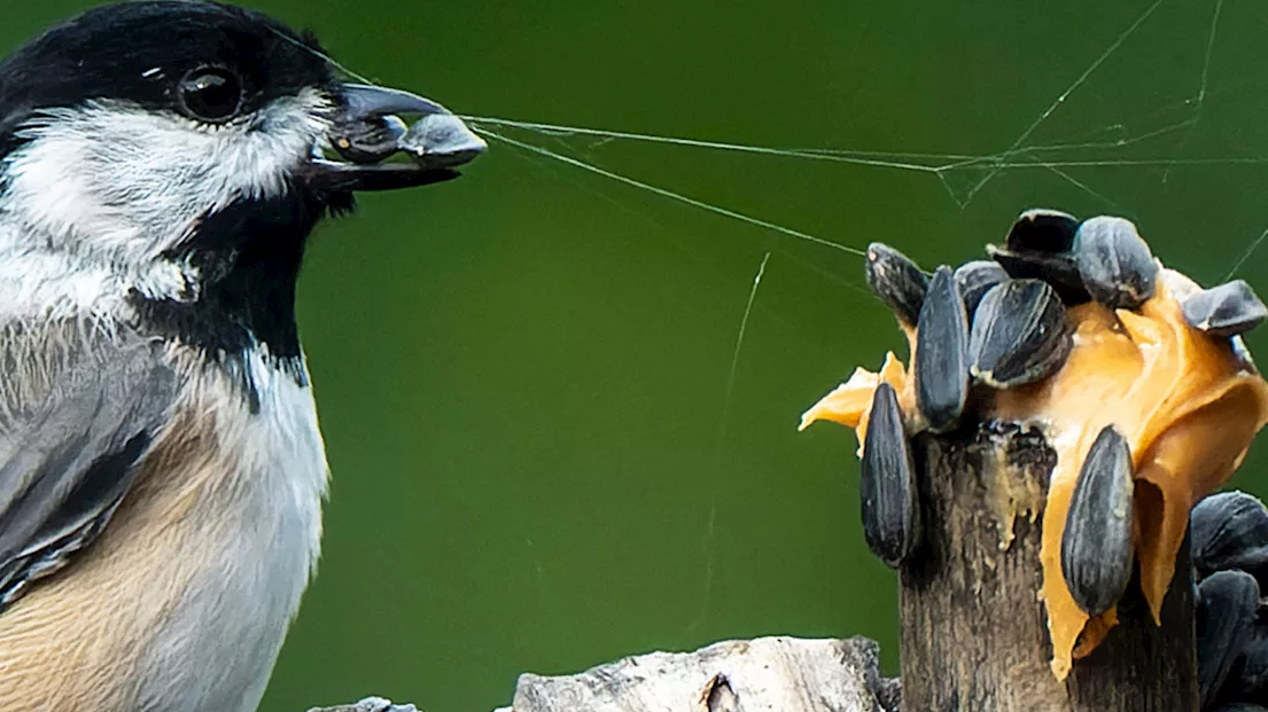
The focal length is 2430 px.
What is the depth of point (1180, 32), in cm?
18.8
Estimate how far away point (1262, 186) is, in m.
0.170
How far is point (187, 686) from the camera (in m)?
0.200
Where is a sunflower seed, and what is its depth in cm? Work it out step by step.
Position in the image: (1101, 525)
Opposite edges: (1090, 613), (1111, 425)
Span in pixels = √((1111 - 1090)² + (613 - 425)²) = 189 px
Actual span ≈ 1.1 cm
Depth = focal length × actual span / span in pixels = 2430 × 1.1 / 189 = 14.1 cm
